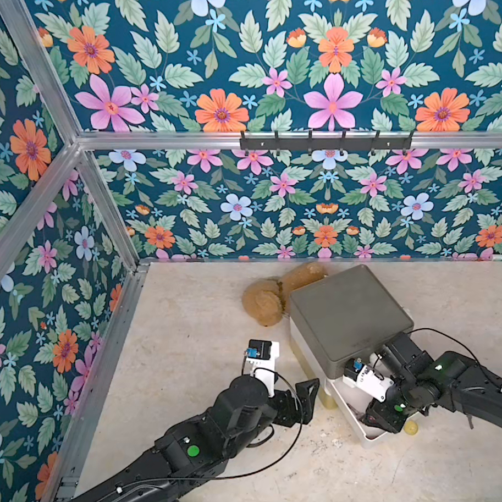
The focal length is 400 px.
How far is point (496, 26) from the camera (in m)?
0.785
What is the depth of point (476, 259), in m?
1.254
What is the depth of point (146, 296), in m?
1.167
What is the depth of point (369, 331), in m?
0.812
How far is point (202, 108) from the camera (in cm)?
90.8
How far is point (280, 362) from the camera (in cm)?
101.1
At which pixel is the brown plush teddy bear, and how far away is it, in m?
(268, 300), 0.993 m
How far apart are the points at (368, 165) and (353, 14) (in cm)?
34.1
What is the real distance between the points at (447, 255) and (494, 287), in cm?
17.0
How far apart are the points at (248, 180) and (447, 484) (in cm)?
85.2
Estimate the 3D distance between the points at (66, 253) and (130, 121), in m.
0.347
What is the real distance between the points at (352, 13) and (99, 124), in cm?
61.0
